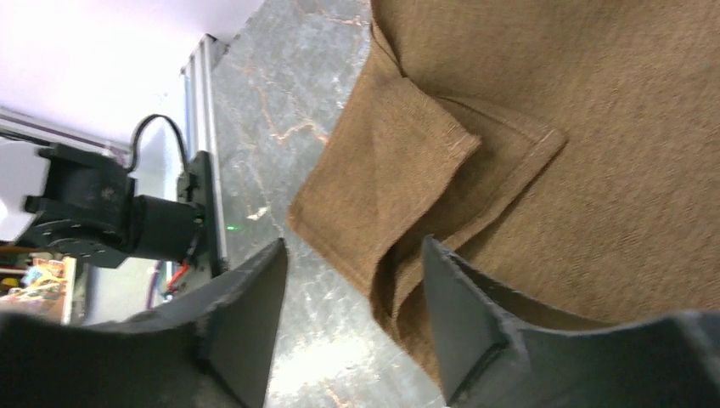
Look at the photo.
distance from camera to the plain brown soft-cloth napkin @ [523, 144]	184 mm
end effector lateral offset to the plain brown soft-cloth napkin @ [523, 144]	right by 85 mm
